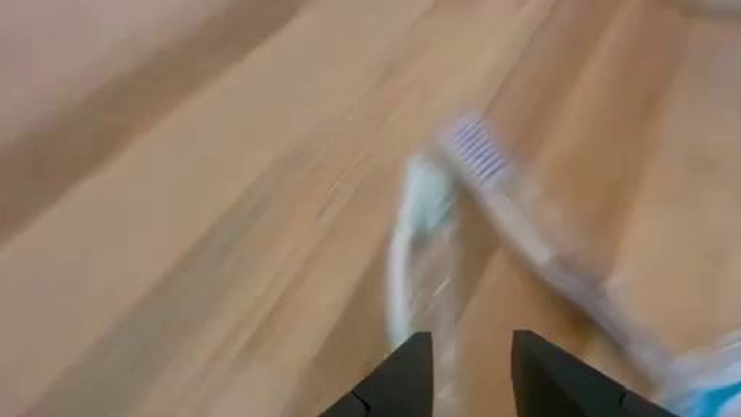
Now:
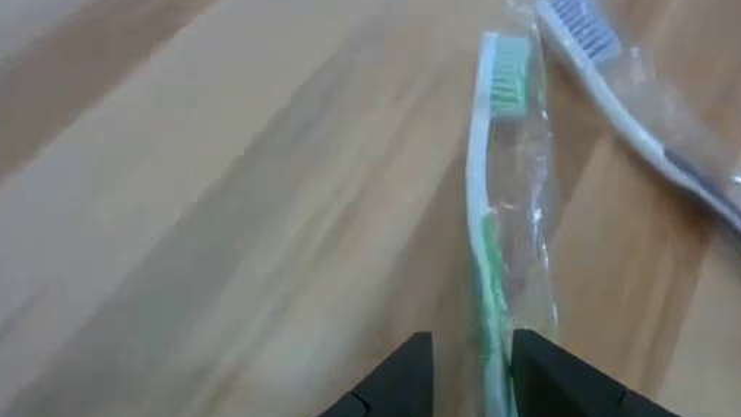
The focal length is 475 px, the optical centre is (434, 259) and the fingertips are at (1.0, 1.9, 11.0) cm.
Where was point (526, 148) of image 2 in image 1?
[432, 260]
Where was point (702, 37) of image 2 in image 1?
[584, 160]
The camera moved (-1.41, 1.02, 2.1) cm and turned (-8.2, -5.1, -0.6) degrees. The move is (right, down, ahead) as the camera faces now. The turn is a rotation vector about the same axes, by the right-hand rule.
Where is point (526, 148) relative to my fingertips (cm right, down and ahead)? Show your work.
Same point in image 1: (432, 260)
Lens distortion: small
Without the rotation = (432, 260) rotated by (8.2, 5.1, 0.6) degrees = (475, 192)
Disparity in x = 475 − 526 = -51 px
Pixels from centre = 475 − 434 = 41 px
Depth = (focal length × move right − pixels from centre × move ahead) / disparity = (475 × (-1.41) − 41 × 2.1) / (-51) = (-669.75 − 86.1) / (-51) = -755.85 / (-51) = 14.8 cm
Right of the camera = (x − centre x) × depth / focal length = (526 − 434) × 14.8 / 475 = 2.9 cm
Down from the camera = (y − centre y) × depth / focal length = (148 − 259) × 14.8 / 475 = -3.5 cm
From the fingertips = (right, down, depth) − fingertips = (2.9, -3.5, 14.8) − (1.0, 1.9, 11.0) = (1.9, -5.4, 3.8) cm
Would closing now pinch that exact spot? no
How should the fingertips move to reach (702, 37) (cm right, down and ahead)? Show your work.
Same point in image 1: (584, 160)
Lens distortion: small
Without the rotation = (584, 160) rotated by (8.2, 5.1, 0.6) degrees = (641, 84)
Disparity in x = 641 − 702 = -61 px
Pixels from centre = 641 − 434 = 207 px
Depth = (focal length × move right − pixels from centre × move ahead) / disparity = (475 × (-1.41) − 207 × 2.1) / (-61) = (-669.75 − 434.7) / (-61) = -1104.45 / (-61) = 18.1 cm
Right of the camera ≈ 10.4 cm
Down from the camera ≈ -8.5 cm
From the fingertips = (right, down, depth) − fingertips = (10.4, -8.5, 18.1) − (1.0, 1.9, 11.0) = (9.4, -10.4, 7.1) cm
Would closing now pinch that exact spot? no
